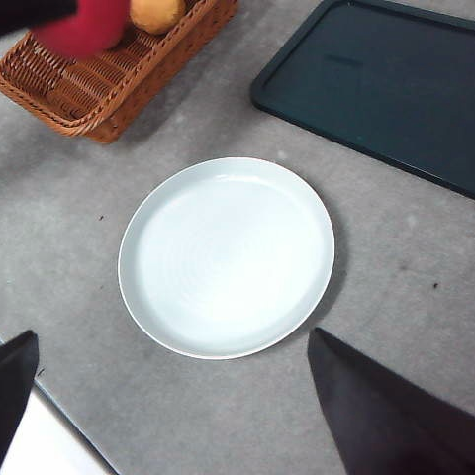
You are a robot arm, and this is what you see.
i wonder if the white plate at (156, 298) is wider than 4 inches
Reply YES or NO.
YES
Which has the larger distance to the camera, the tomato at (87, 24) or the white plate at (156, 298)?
the white plate
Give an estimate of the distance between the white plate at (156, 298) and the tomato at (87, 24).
around 22.2 centimeters
